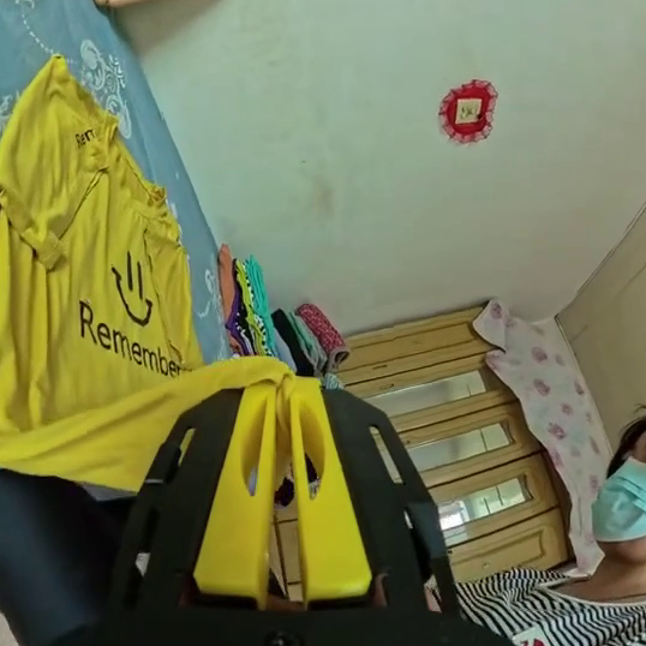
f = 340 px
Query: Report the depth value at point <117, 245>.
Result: 0.60 m
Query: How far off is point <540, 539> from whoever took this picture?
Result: 1.97 m
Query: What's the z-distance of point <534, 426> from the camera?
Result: 2.32 m
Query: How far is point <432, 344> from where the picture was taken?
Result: 2.86 m
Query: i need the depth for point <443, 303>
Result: 2.96 m
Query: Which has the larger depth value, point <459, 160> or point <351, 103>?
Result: point <459, 160>
